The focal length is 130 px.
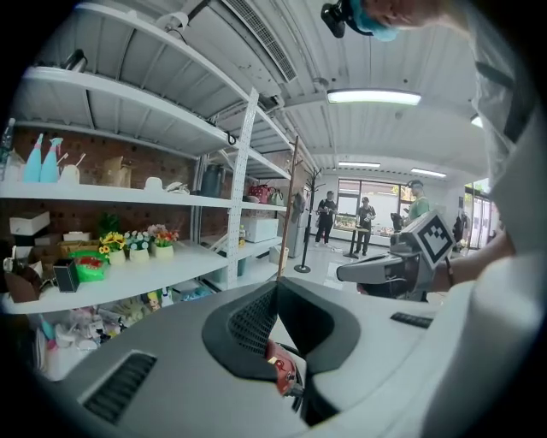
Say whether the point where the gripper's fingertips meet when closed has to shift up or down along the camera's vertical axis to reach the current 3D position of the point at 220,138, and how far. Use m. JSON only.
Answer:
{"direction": "up", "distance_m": 0.546}

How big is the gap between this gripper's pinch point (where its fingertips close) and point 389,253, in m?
0.21

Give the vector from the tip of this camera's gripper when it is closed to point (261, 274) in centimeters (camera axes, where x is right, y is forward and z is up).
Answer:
(-20.0, 143.4, -65.0)

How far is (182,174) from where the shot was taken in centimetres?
105.2

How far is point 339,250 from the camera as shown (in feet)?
11.68

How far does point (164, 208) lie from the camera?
0.96m

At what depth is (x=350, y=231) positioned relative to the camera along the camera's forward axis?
193.99 inches

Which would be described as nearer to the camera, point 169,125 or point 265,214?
point 169,125

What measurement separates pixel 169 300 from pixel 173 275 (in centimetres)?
27.8

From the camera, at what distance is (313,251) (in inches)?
130.04

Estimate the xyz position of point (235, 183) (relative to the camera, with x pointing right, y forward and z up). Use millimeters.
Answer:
(-287, 865, 245)

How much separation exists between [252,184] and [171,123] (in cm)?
150.5

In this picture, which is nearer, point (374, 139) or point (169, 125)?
point (169, 125)

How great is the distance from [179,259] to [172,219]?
530 millimetres

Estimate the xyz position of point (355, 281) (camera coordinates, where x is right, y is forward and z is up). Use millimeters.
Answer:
(121, 169, -96)

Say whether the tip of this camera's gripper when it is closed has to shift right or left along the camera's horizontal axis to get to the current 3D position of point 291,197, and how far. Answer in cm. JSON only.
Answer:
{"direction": "right", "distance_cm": 12.5}

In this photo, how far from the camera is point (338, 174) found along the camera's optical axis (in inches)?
196.88

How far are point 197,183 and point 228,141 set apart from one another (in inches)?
25.50

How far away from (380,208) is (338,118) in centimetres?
427.0

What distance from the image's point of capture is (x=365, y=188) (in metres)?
4.73

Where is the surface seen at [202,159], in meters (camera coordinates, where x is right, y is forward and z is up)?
(-0.728, 1.117, 0.586)

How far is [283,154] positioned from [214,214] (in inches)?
83.76

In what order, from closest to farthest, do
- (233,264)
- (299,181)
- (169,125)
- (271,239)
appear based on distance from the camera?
(169,125) < (233,264) < (271,239) < (299,181)

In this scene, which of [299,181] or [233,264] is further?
[299,181]

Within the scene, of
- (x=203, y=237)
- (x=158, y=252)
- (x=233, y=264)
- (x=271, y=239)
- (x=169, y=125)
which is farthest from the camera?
(x=271, y=239)

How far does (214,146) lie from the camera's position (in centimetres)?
83.4

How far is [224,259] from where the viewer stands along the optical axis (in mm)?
877
